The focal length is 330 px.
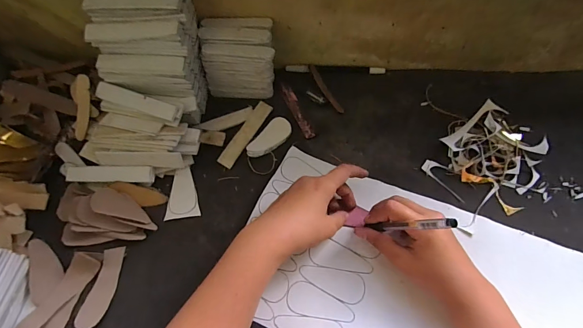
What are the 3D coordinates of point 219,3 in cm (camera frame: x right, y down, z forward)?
(-8.8, -19.7, 40.6)

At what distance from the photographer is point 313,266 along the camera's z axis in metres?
0.375

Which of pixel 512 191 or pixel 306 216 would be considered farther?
pixel 512 191

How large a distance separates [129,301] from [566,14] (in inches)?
24.40

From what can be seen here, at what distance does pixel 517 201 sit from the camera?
1.333 ft

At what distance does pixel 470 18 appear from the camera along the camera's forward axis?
16.52 inches

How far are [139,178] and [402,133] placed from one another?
34.4 centimetres

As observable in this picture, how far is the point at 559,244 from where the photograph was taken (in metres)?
0.381

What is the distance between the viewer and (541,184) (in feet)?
1.354

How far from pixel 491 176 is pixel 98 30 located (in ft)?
1.647

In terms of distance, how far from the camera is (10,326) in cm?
34.1

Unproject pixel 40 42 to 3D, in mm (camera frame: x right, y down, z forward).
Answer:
(-351, -170, 464)

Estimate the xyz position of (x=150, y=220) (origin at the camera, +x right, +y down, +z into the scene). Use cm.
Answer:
(-17.0, 6.8, 39.9)

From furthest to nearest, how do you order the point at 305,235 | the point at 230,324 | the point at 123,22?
the point at 123,22 > the point at 305,235 > the point at 230,324

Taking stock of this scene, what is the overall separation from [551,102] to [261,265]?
0.463 metres

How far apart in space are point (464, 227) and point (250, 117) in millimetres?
302

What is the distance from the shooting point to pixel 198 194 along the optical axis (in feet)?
1.361

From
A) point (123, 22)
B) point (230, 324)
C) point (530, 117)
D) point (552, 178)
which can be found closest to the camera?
point (230, 324)

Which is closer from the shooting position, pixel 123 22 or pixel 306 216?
pixel 306 216

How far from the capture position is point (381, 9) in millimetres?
409

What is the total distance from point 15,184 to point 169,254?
0.213 m

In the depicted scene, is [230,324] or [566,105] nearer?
[230,324]

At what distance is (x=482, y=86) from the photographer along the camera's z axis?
476mm
